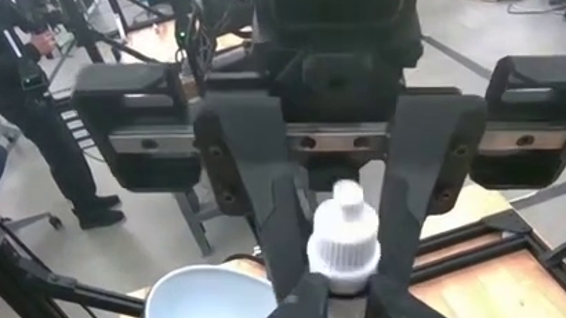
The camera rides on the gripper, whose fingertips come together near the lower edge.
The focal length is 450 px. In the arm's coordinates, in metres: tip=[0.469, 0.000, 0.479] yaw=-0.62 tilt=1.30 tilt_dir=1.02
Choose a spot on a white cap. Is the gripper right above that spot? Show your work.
White cap: pixel (344, 245)
Spot straight below the gripper: (349, 302)
Gap right in the picture ≈ 0.002 m
Gap up in the picture ≈ 0.000 m
Picture right, in the arm's axes = (cos(yaw), sin(yaw)) = (cos(-0.62), sin(-0.62)) = (0.814, -0.581)
Picture up, in the arm's axes = (-sin(yaw), cos(yaw)) = (0.581, 0.814)
Move = gap right * picture right + gap up * picture up = 0.002 * (0.814, -0.581) + 0.000 * (0.581, 0.814) = (0.002, -0.001) m
Target = tip + move = (0.469, 0.000) + (0.002, -0.001) = (0.471, -0.001) m
Length of the move = sqrt(0.002^2 + (-0.001)^2) = 0.002 m
Lined up (within 0.02 m)? 0.002 < 0.02, so yes
